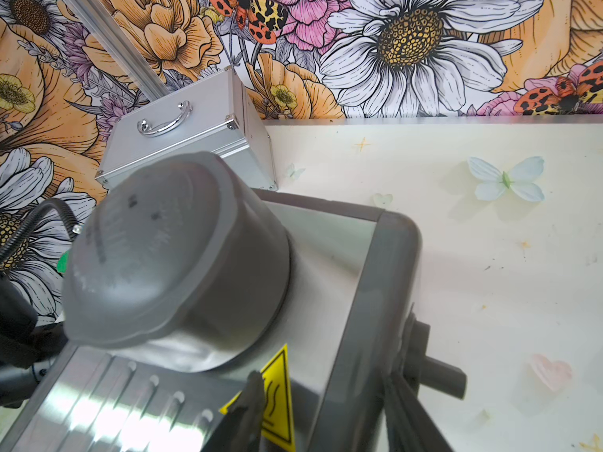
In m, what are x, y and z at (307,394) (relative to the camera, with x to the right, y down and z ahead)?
(0.003, 0.056, 0.093)

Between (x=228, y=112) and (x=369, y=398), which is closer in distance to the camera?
(x=369, y=398)

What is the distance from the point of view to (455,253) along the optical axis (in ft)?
1.202

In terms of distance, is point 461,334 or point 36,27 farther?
point 36,27

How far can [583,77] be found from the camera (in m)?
0.377

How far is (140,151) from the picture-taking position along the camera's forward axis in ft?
1.466

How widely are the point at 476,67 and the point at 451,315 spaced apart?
1.254 ft

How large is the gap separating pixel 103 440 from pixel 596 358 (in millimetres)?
439

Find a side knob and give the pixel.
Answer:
(441,371)

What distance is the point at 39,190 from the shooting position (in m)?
0.558

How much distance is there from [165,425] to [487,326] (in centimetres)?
35.6

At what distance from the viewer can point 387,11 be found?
41.1 centimetres

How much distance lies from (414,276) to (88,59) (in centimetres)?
77.3

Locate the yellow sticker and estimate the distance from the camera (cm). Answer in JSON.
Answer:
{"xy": [276, 396], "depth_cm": 9.6}

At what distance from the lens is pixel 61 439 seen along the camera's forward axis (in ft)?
0.420

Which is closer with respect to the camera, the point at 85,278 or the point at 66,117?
the point at 85,278

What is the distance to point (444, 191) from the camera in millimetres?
418

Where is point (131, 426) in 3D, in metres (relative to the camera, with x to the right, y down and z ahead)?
(-0.071, 0.079, 0.116)

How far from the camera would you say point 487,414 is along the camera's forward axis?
0.894 feet
